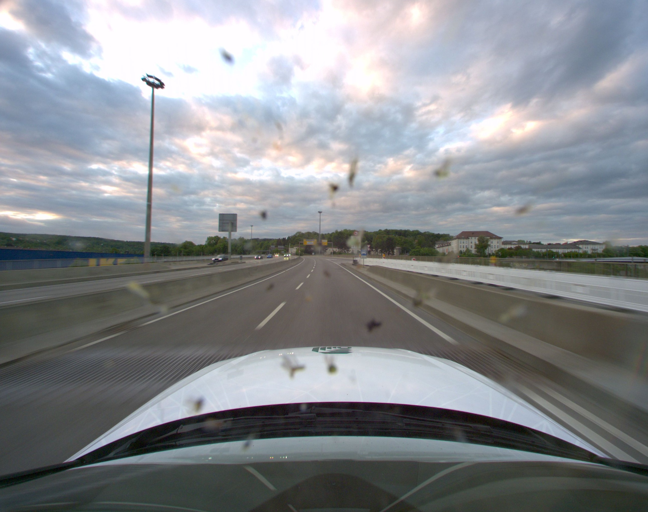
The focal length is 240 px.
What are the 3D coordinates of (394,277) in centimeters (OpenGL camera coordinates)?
(333, -114, -1220)

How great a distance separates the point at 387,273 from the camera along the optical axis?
13780mm

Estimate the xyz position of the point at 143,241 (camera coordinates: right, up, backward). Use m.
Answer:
(-30.53, 2.21, -40.02)

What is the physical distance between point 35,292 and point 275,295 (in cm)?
976

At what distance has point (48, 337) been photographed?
15.0ft

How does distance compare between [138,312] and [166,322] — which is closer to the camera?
[166,322]

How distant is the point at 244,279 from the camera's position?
1501 centimetres

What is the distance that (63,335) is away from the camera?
184 inches

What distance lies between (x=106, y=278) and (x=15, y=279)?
4160 mm

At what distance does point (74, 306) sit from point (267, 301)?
4.68m

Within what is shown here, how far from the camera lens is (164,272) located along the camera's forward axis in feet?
70.2

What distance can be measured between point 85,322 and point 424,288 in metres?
9.34

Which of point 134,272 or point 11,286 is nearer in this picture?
point 11,286

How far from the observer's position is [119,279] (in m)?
15.3

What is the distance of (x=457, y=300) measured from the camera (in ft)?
20.7

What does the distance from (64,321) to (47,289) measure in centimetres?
910

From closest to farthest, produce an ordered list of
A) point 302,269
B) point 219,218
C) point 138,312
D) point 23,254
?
point 138,312
point 302,269
point 219,218
point 23,254

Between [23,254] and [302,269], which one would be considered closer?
[302,269]

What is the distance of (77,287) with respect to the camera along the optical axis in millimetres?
11350

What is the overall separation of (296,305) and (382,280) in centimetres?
626

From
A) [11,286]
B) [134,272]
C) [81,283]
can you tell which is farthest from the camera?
[134,272]

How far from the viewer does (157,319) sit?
6.18 metres

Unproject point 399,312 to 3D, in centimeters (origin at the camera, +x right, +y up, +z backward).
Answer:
(191, -152, -650)
